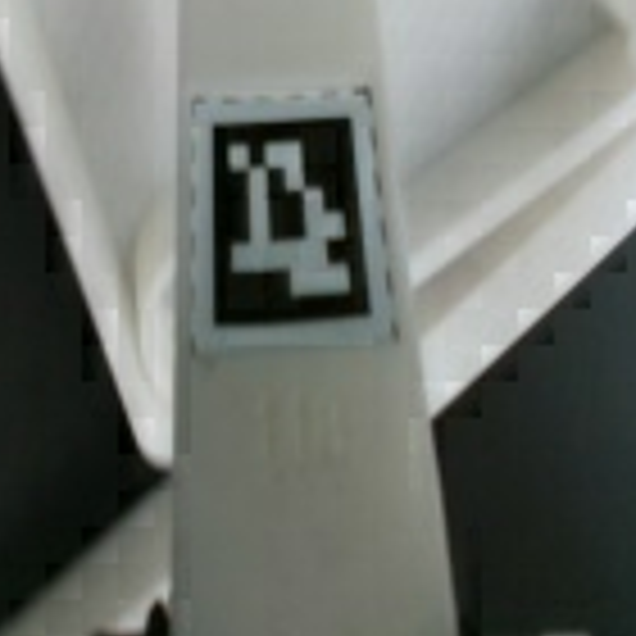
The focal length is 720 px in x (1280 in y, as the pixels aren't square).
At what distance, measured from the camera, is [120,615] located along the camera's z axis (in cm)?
24.4

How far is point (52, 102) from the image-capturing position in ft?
0.642

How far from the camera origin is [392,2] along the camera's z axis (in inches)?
9.09

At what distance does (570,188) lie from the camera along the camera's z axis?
0.244 meters

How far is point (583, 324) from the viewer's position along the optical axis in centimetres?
30.0

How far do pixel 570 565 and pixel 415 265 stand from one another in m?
0.159

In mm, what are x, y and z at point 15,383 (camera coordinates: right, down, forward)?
(-102, 13, 236)

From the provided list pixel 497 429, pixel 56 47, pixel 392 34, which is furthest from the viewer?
pixel 497 429

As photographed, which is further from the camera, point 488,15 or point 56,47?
point 488,15

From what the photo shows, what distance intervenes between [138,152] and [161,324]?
0.104ft

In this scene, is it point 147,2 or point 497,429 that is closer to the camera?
point 147,2

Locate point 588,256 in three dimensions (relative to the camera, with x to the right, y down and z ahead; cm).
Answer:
(9.2, -1.2, 25.3)

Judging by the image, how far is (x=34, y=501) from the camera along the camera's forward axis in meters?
0.253

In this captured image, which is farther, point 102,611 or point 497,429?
point 497,429

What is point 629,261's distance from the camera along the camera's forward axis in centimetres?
29.6

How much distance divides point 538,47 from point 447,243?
0.054 m

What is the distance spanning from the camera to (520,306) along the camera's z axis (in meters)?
0.248

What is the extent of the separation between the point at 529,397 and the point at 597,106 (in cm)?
8.6

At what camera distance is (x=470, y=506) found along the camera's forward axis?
0.314 metres

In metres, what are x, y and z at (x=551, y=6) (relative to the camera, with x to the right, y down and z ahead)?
(0.078, -0.059, 0.247)

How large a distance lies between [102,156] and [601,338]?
0.205 metres

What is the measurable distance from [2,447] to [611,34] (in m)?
0.225

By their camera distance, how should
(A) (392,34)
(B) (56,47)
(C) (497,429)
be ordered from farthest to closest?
1. (C) (497,429)
2. (A) (392,34)
3. (B) (56,47)
